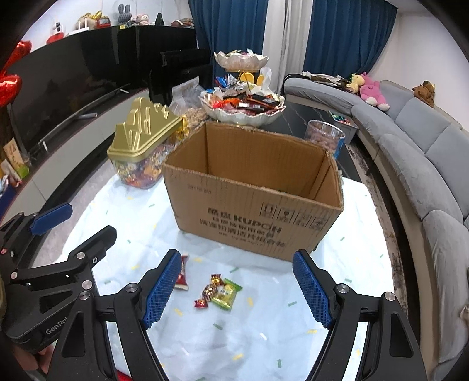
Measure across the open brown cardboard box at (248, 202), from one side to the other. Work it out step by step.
Physical size ≈ 20.3 cm
Edge pixels: (237, 247), (268, 131)
Size in the image = √((268 − 237)² + (247 − 131)²) = 120 px
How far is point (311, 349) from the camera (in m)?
0.187
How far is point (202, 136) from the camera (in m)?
0.314
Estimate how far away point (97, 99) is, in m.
0.998
